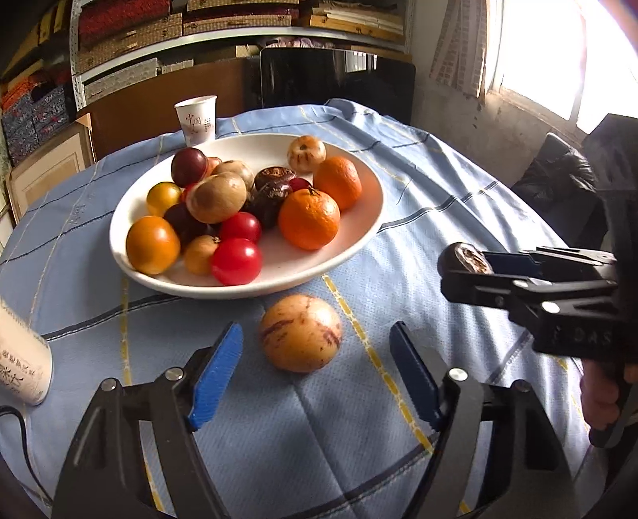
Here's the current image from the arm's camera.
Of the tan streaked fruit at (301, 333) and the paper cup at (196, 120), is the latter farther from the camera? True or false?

True

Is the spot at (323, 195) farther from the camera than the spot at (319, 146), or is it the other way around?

spot at (319, 146)

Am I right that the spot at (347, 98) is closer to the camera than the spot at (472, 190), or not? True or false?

False

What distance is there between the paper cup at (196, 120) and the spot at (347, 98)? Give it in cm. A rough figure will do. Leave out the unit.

109

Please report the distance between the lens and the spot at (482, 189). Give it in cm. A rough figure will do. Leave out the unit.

29

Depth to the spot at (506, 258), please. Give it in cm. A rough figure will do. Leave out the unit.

13

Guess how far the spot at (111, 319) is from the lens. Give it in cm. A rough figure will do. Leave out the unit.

14

